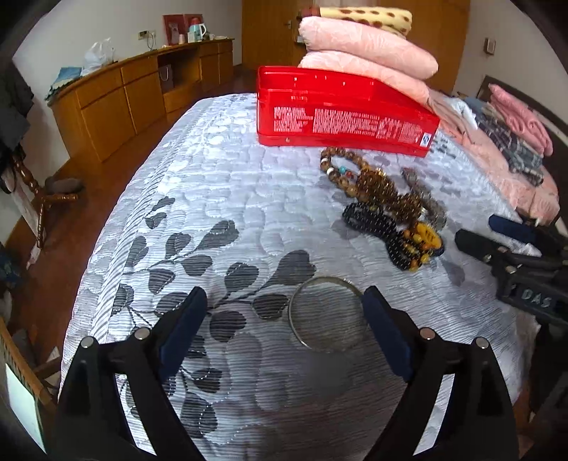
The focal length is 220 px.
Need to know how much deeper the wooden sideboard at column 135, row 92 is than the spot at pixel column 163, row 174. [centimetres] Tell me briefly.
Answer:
About 81.0cm.
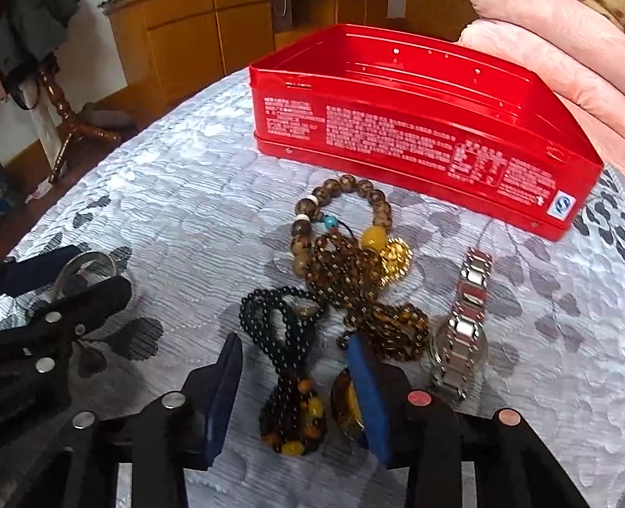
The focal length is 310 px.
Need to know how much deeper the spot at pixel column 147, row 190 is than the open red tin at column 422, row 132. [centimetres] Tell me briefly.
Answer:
About 3.6cm.
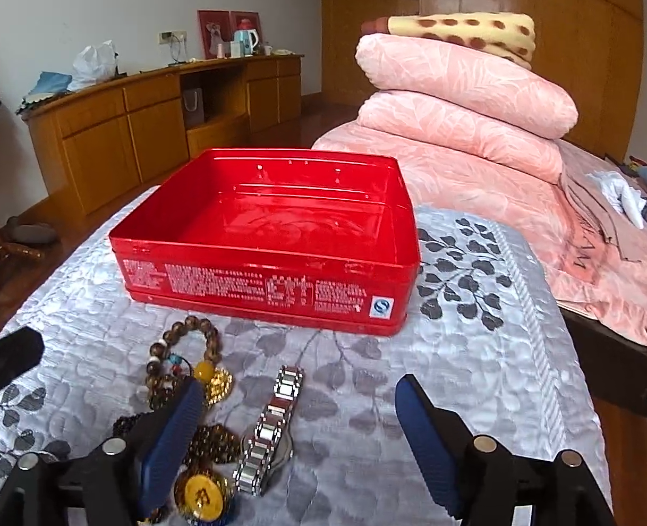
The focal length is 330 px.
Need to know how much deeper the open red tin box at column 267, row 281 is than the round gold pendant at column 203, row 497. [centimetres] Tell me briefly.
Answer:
About 9.0cm.
